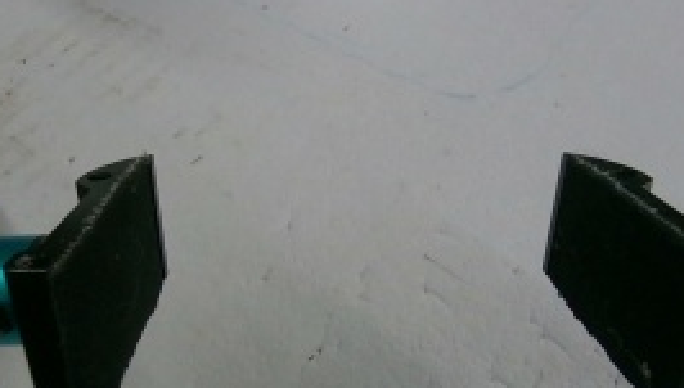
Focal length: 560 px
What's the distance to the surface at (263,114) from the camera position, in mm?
202
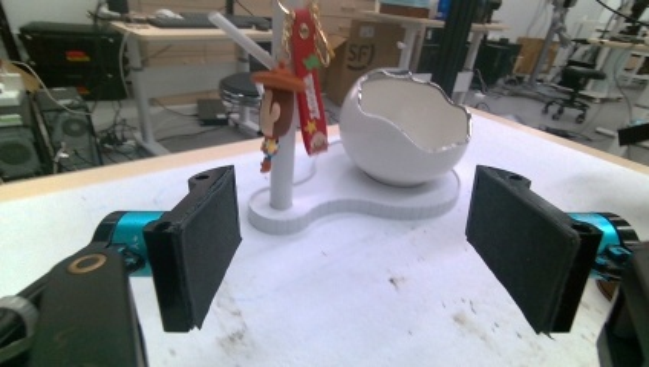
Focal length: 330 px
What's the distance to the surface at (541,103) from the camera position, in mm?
3322
